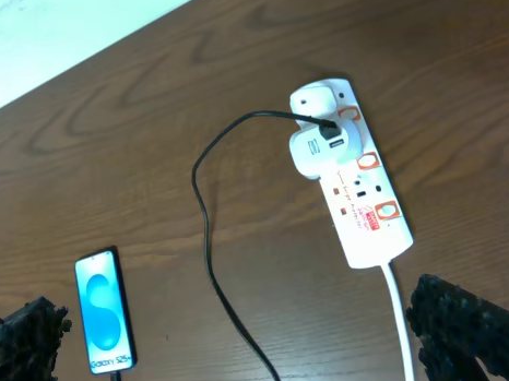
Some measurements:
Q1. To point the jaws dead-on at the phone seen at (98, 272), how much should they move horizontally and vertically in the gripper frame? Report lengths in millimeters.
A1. left 173 millimeters, then down 242 millimeters

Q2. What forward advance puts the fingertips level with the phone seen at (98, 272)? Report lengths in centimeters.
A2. 32.9 centimeters

